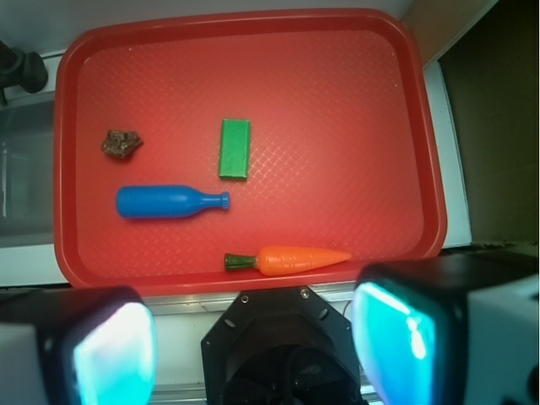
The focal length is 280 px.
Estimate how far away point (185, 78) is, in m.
0.296
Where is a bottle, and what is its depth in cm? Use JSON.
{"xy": [169, 203], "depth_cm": 26.5}
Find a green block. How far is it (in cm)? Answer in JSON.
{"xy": [235, 148], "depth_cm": 27.8}
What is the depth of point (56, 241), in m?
0.265
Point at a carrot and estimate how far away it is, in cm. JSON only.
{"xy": [291, 258], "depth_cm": 26.6}
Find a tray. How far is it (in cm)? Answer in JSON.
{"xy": [363, 102], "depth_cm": 29.7}
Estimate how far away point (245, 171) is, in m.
0.277
